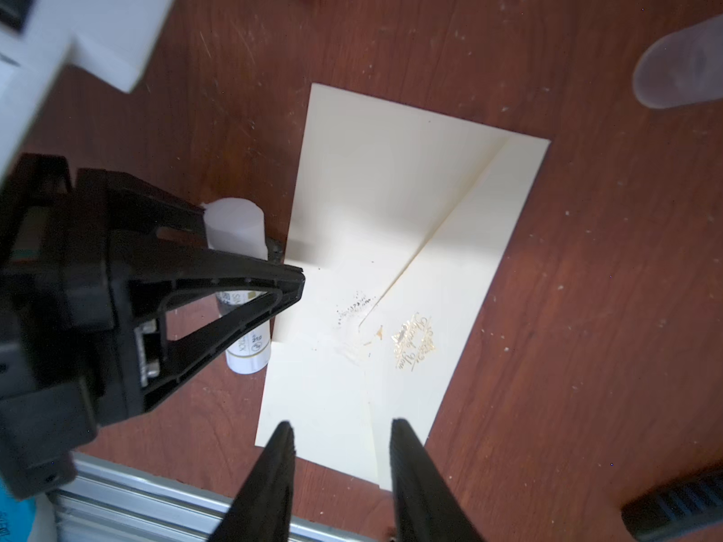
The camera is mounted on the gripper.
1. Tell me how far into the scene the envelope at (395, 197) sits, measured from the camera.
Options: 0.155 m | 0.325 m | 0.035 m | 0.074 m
0.155 m
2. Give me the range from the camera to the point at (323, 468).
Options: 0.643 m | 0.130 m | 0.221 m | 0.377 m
0.221 m
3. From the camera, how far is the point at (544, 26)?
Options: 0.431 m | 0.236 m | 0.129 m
0.129 m
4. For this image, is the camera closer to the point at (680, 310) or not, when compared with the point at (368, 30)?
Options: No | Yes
No
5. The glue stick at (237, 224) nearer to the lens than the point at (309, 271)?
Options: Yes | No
Yes
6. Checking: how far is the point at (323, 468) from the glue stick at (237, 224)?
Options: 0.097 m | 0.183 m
0.183 m
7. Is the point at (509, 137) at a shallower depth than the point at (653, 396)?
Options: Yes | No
Yes
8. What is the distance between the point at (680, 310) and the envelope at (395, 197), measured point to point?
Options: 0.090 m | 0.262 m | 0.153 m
0.153 m
